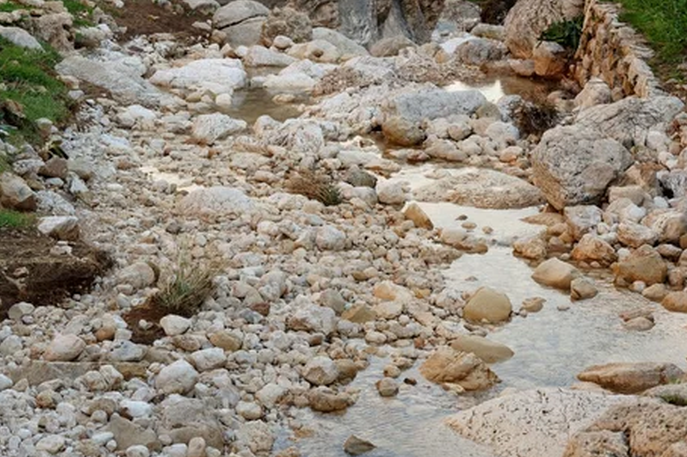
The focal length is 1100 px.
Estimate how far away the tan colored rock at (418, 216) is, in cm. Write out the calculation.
Endpoints: (407, 204), (431, 230)
Physical size ≈ 37.2 cm
Size in pixels = √((431 − 407)² + (230 − 204)²) = 35 px
Distance from the camera = focal length × physical size / size in pixels = 1100 × 37.2 / 35 = 1169.1 cm
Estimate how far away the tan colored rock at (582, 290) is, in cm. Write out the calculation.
Endpoints: (569, 289), (598, 289)
Physical size ≈ 25.2 cm
Size in pixels = 598 − 569 = 29 px
Distance from the camera = focal length × physical size / size in pixels = 1100 × 25.2 / 29 = 955.9 cm
